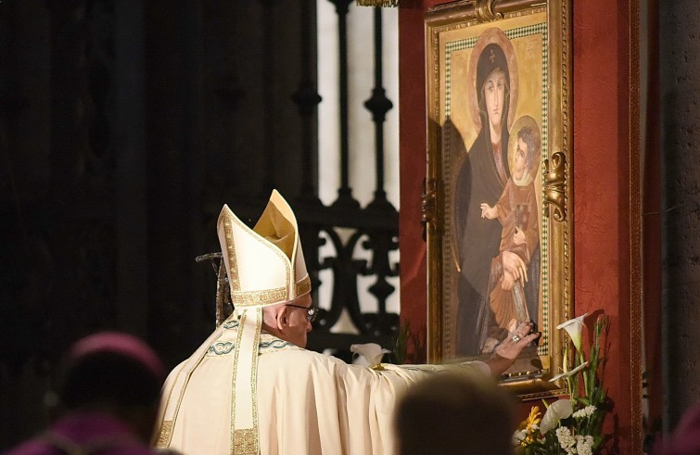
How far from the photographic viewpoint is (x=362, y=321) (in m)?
20.4

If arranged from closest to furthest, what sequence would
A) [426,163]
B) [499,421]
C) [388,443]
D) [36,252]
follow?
[499,421], [388,443], [426,163], [36,252]

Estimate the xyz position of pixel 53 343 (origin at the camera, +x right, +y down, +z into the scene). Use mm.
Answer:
(-1748, 683, 18812)

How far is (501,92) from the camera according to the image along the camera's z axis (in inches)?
556

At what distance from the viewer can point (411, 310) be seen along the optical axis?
50.6 ft

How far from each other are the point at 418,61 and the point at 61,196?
4.41 metres

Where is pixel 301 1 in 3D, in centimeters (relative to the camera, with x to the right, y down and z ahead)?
(-32, -149, 2101)

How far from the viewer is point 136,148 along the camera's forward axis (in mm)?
19343

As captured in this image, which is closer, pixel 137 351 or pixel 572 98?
pixel 137 351

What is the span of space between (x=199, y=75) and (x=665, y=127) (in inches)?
258

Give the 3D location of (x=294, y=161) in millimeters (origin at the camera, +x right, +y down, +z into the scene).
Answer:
(-363, -430, 20847)

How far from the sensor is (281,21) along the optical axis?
67.9 feet

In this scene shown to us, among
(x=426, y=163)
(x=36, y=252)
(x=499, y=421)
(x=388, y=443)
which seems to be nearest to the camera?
(x=499, y=421)

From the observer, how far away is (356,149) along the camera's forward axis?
2141 centimetres

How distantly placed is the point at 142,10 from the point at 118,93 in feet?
1.75

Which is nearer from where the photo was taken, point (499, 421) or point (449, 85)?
point (499, 421)

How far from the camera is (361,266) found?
811 inches

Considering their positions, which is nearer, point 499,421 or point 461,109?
point 499,421

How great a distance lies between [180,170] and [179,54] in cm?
73

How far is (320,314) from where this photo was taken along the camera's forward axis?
20331 millimetres

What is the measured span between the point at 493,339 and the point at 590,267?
1095 millimetres

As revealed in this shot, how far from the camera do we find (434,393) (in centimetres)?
647

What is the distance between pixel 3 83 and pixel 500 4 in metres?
5.73
